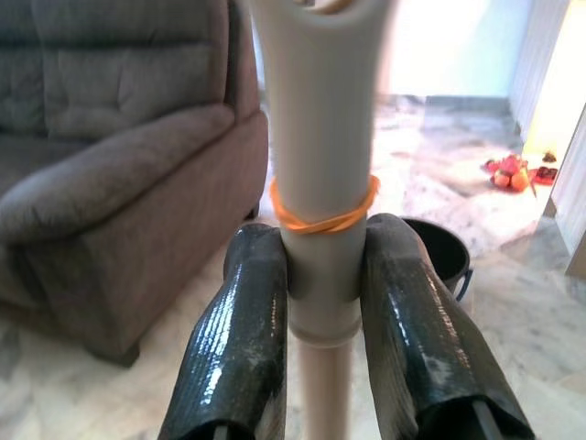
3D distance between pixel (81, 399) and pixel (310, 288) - 1.11 m.
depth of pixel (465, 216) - 1.58 m.
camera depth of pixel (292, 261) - 0.09 m.
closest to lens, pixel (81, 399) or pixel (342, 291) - Pixel (342, 291).
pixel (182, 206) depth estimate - 1.00 m.
